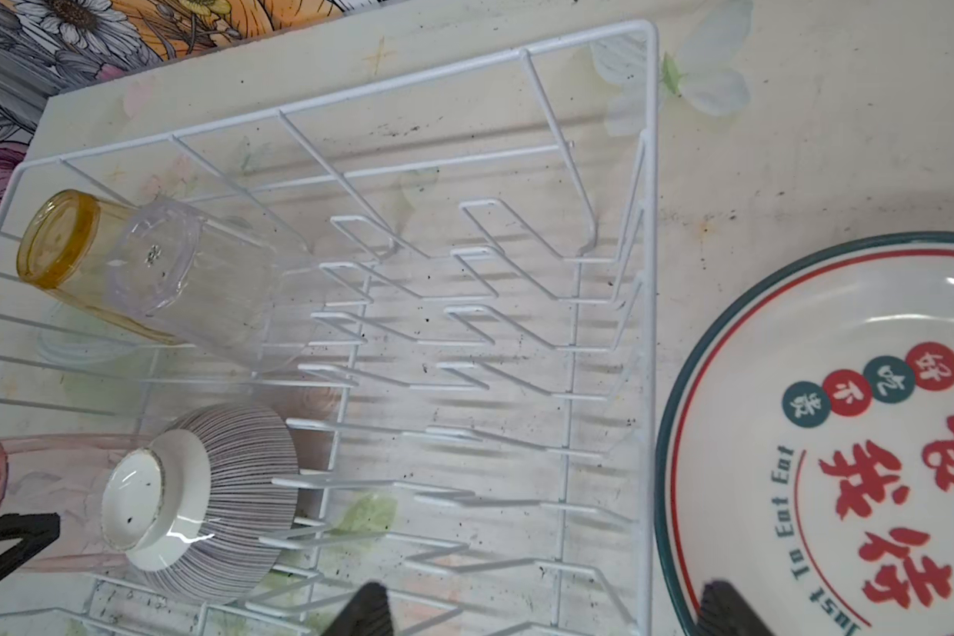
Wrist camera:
Q: Shifting the gripper to the camera's left: is that moving closer to the yellow tumbler @ (x=58, y=239)?
(A) yes
(B) no
A: (A)
Q: In a horizontally flipped print of this photo, which half, right or left, should you tell a friend to check for the yellow tumbler @ (x=58, y=239)?
(A) left
(B) right
A: (B)
